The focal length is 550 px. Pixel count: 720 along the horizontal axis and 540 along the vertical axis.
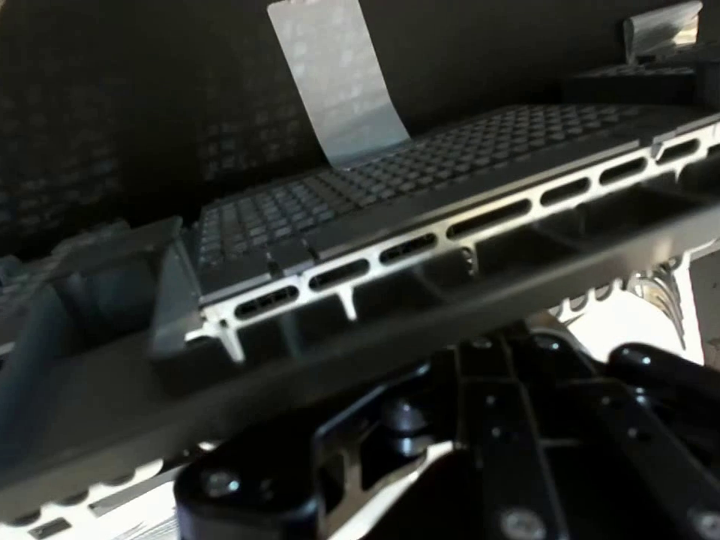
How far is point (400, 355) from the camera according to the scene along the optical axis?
8.9cm

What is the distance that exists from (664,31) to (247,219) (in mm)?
297

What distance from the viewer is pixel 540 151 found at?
0.212 metres

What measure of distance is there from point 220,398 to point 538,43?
324mm

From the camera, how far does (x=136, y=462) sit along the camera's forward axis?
84 millimetres

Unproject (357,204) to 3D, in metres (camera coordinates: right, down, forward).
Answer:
(-0.001, -0.026, 0.219)

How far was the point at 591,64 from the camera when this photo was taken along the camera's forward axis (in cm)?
34.7

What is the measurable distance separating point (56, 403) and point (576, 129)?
20.9 centimetres

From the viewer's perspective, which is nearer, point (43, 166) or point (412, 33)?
point (43, 166)

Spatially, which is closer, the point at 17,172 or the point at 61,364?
the point at 61,364

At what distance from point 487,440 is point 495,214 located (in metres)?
0.119

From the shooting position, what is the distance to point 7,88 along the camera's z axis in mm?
268

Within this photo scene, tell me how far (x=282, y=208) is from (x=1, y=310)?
0.111 meters

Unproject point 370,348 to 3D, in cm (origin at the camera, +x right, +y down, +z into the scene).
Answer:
(0.2, 1.2, 8.7)

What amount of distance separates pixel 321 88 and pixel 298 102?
1.5 cm

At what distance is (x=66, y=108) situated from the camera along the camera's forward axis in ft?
0.910

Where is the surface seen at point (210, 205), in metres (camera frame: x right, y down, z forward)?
(-0.079, -0.035, 0.299)

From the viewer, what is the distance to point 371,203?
0.695ft

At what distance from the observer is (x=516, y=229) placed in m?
0.198

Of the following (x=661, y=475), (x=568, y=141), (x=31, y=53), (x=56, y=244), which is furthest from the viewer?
(x=56, y=244)

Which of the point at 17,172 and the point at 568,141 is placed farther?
the point at 17,172

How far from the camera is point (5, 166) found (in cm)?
27.7

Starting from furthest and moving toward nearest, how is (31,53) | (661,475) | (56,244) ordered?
(56,244) > (31,53) > (661,475)
